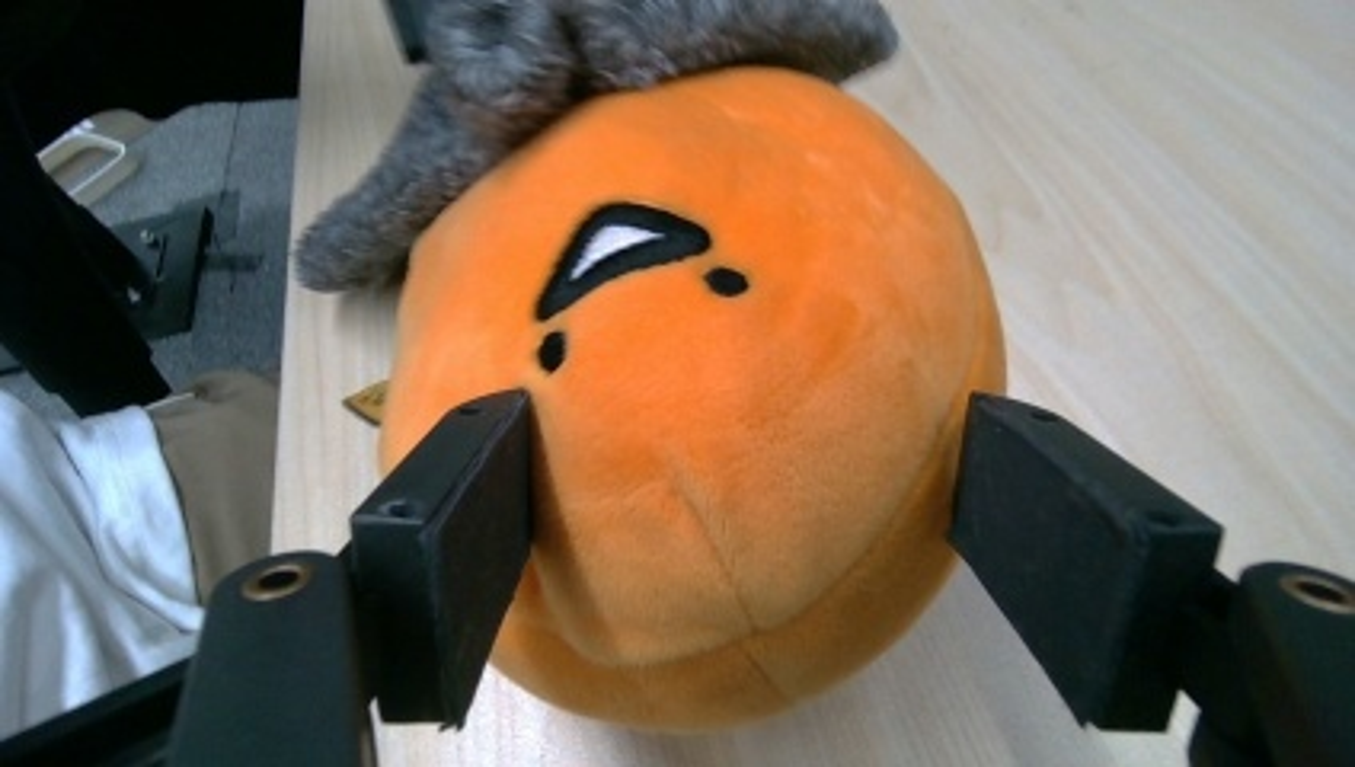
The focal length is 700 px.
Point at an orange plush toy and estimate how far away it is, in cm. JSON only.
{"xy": [704, 273], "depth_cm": 9.2}
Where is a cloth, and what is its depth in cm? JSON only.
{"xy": [100, 615], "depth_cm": 23.1}
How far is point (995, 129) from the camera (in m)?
0.266
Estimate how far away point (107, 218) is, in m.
1.310
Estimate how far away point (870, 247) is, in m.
0.095
